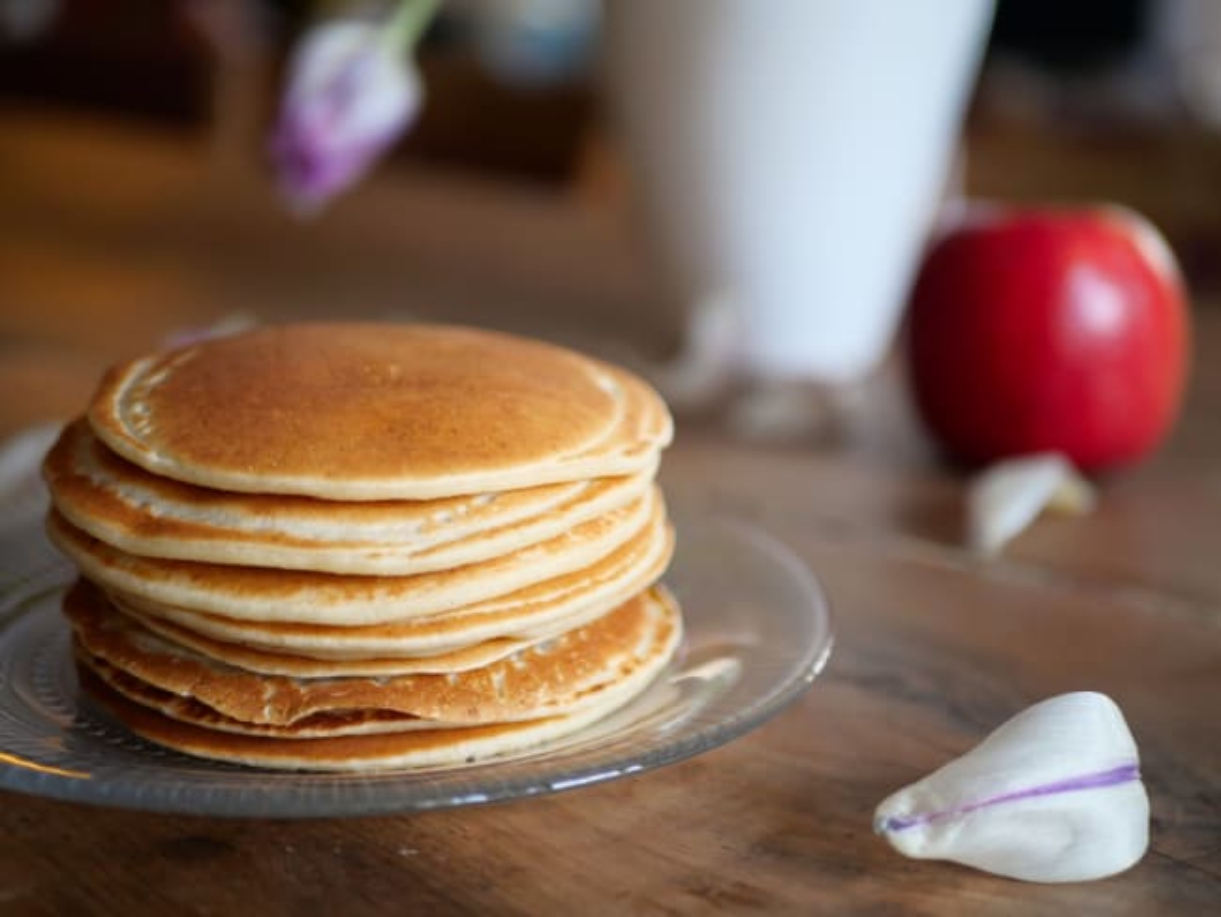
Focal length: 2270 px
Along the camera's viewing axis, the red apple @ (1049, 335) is 0.60 metres out.
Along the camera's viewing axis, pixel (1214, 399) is 0.70 metres out.
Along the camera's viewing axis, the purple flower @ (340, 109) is 0.63 metres out.
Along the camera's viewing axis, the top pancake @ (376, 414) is 0.40 metres out.
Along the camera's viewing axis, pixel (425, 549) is 0.39 metres out.
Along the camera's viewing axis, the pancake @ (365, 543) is 0.38 metres out.
